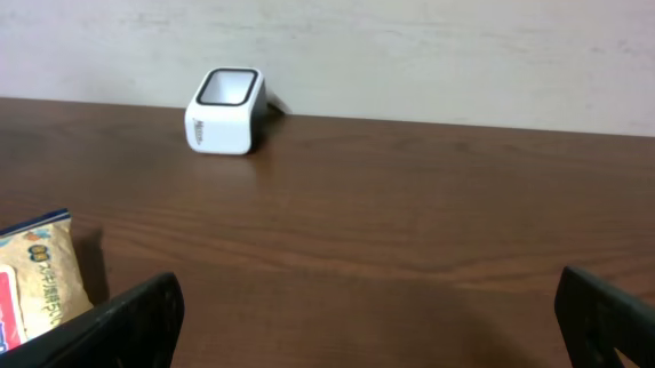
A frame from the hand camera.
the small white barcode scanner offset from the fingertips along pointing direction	39.3 cm
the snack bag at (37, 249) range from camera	28.7 cm
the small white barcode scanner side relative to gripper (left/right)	Left
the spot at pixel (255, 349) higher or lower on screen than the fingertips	Lower
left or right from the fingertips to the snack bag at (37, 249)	Left
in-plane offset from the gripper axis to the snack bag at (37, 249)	Left 25.5 cm, down 10.5 cm
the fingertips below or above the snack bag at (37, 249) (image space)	Below
